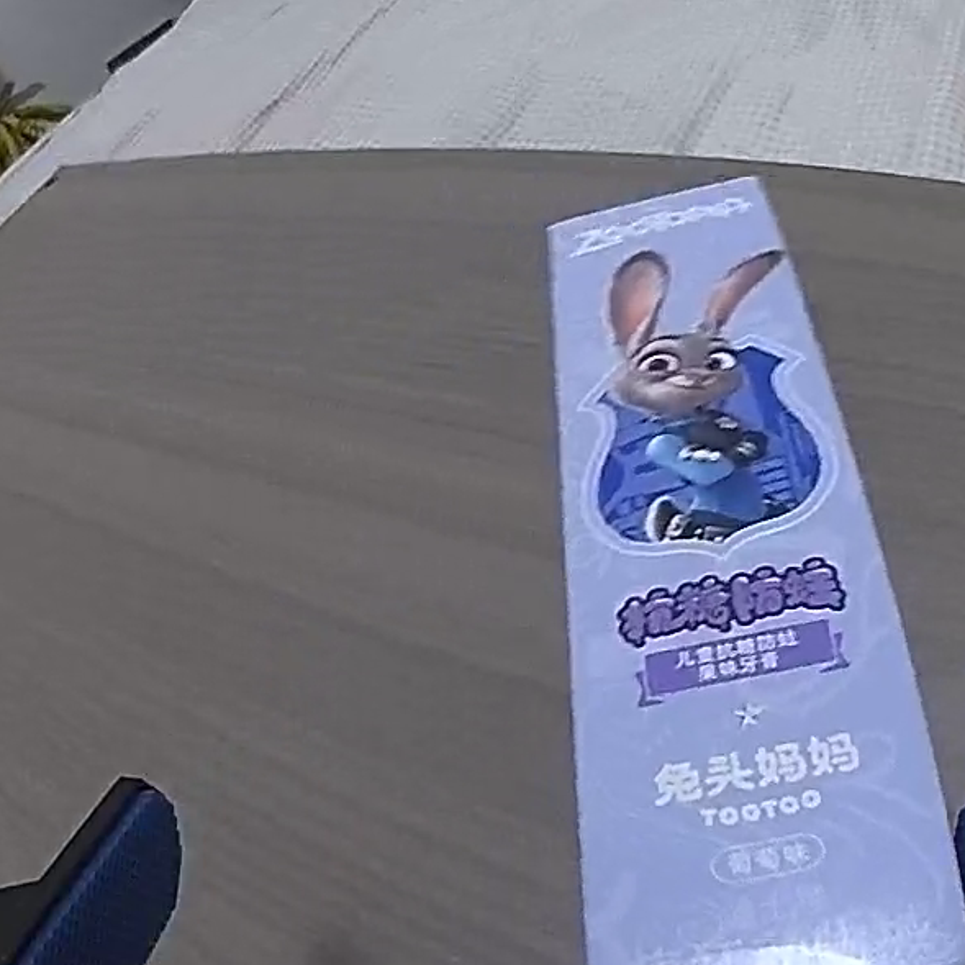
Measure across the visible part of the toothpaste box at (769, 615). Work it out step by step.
Actual size ≈ 4.4 cm
Endpoints: (571, 652), (892, 593)
Size in pixels = √((892 - 571)² + (652 - 593)²) = 326 px
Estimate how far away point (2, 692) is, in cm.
20.4
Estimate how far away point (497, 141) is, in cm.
47.9
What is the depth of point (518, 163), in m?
0.278
